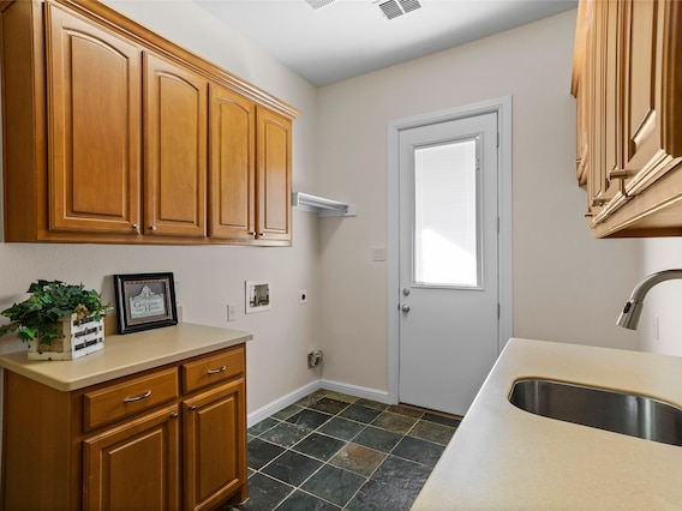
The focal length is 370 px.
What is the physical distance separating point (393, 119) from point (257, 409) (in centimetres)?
264

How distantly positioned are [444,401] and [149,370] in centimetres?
233

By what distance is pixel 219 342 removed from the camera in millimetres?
1800

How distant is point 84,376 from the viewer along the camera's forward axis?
1.28m

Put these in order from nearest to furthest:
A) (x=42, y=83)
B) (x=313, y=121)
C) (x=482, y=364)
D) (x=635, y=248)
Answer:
(x=42, y=83), (x=635, y=248), (x=482, y=364), (x=313, y=121)

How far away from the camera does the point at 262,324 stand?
9.59ft

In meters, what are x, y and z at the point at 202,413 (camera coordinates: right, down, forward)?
(-0.65, 0.74, 1.72)

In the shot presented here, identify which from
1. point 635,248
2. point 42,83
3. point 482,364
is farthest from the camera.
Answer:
point 482,364

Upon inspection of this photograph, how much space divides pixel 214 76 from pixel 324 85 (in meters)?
1.72

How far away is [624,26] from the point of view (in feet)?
2.18

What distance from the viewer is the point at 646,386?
50.2 inches

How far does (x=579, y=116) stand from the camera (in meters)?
2.13

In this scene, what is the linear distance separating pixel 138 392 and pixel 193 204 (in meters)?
0.96

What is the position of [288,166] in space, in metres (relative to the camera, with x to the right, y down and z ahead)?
(-0.38, -0.64, 2.64)

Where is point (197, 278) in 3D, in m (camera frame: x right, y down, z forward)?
(-0.94, 0.15, 2.39)

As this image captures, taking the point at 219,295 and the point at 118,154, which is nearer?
the point at 118,154

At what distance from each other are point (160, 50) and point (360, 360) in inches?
108

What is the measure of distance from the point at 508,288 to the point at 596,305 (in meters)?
0.53

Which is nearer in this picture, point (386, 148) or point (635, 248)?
point (635, 248)

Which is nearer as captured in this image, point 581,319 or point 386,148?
point 581,319

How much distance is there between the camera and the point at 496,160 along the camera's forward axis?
2812mm

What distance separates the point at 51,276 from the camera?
1.68 metres

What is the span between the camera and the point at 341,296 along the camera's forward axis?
3.48 metres
